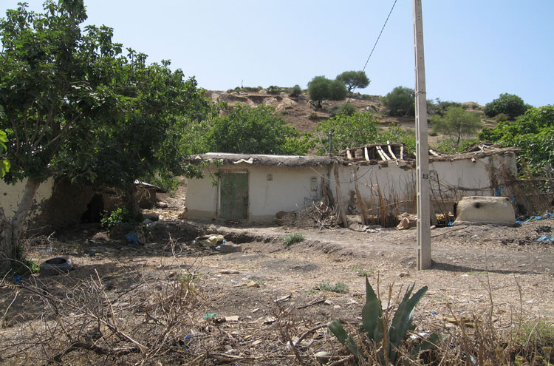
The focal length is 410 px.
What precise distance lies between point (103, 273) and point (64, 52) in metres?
3.56

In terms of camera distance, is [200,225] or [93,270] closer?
[93,270]

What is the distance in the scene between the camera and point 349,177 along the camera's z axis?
13.5 m

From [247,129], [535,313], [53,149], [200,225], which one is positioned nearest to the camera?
[535,313]

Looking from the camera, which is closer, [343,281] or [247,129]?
[343,281]

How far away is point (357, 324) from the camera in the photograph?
3.19 m

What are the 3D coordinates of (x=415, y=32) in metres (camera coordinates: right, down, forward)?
(2.20, -2.39, 6.50)

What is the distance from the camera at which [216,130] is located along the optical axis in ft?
55.5

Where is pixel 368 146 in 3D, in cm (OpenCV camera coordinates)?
(336, -133, 1505)

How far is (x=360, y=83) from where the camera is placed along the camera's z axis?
180ft

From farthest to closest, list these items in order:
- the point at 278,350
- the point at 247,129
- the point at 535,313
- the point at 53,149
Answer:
1. the point at 247,129
2. the point at 53,149
3. the point at 535,313
4. the point at 278,350

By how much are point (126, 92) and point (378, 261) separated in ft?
20.8

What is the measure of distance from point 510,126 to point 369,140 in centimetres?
590

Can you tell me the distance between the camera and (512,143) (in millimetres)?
13688

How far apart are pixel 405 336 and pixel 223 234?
849 centimetres

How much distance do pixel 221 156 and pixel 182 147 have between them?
1.51m

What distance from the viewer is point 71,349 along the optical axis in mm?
3146

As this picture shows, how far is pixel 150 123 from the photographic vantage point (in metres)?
9.39

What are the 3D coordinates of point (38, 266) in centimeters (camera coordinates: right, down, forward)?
(-397, 139, 679)

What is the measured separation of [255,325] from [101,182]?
7.77m

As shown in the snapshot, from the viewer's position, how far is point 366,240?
369 inches

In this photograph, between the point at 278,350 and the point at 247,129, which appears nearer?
the point at 278,350

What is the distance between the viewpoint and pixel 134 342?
2.99 m
